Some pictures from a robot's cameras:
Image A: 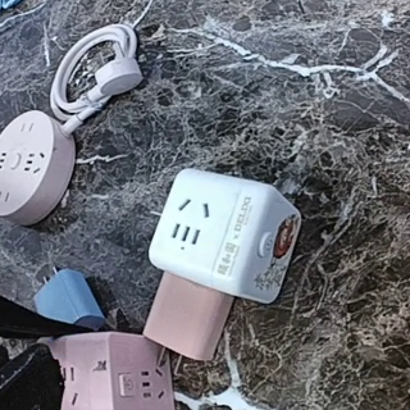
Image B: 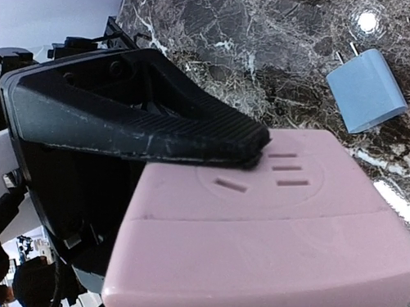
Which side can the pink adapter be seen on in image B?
right

